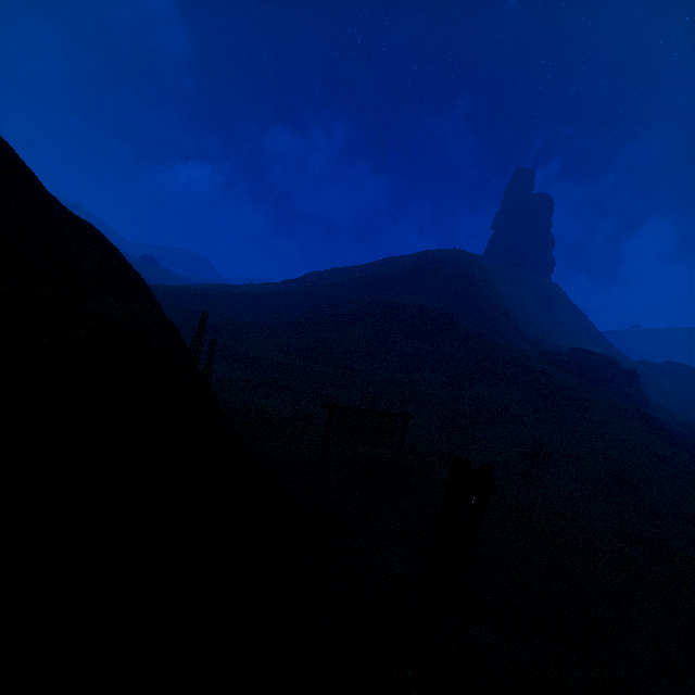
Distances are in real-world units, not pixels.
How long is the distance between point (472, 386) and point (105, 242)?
87.8 ft

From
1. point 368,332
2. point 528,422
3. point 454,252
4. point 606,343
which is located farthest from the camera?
point 606,343

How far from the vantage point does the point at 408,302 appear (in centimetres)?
3988

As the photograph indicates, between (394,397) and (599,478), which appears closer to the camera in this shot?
(599,478)

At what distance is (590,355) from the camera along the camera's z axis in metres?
44.7

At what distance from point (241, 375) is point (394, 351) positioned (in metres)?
15.2

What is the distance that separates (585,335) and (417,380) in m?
63.9

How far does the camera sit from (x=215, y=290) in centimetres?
4856

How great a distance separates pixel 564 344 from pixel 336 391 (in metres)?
49.5

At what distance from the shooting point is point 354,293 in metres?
46.7

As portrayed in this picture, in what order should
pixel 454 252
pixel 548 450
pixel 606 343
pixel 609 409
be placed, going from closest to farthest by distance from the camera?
pixel 548 450
pixel 609 409
pixel 454 252
pixel 606 343

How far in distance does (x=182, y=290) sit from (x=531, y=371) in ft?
140

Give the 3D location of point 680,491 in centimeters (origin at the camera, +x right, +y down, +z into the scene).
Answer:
(1633, 706, 1705)

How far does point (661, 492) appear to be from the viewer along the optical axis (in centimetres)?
1672

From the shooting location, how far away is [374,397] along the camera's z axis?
2627 centimetres

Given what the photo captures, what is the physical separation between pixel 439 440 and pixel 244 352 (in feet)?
60.9

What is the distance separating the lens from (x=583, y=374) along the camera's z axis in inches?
1448

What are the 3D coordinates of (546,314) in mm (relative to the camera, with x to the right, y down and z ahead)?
(42148, -7005, 73500)

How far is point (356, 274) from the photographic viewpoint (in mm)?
56594

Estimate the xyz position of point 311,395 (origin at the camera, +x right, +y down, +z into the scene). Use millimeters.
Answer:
(-2521, 3348, 24078)

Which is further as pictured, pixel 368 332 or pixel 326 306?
pixel 326 306

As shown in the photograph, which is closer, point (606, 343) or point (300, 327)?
point (300, 327)

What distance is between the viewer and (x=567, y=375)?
32594mm
